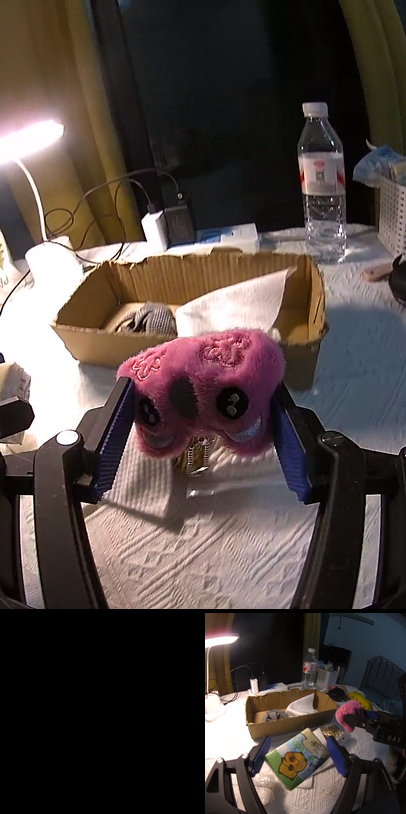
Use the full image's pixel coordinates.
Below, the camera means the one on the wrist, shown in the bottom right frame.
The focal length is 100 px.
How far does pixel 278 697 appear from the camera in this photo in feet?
1.005

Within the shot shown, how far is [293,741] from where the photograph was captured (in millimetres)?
99

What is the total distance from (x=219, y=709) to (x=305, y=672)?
41.0 centimetres

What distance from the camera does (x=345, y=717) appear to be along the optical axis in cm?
15.9

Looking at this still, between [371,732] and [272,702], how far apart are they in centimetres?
29.2

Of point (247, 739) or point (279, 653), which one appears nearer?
point (247, 739)

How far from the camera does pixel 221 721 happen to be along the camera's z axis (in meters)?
0.229

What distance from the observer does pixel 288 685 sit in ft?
1.659

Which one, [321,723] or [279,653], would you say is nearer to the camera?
[321,723]

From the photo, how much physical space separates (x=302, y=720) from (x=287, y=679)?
89.3cm

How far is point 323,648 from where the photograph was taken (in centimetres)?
140.8

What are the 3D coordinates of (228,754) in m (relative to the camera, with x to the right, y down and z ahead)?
(-0.187, 0.103, 0.162)

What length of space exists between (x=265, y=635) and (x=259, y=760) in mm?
902

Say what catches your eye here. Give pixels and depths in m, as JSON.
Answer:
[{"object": "tissue pack", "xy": [297, 758], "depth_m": 0.087}, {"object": "cardboard box", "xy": [283, 724], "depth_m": 0.216}]

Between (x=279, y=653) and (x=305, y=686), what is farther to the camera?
(x=279, y=653)

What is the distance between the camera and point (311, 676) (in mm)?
426

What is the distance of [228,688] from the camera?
427 mm

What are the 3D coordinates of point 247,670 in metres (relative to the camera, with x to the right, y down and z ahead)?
(-0.478, -0.362, 0.628)
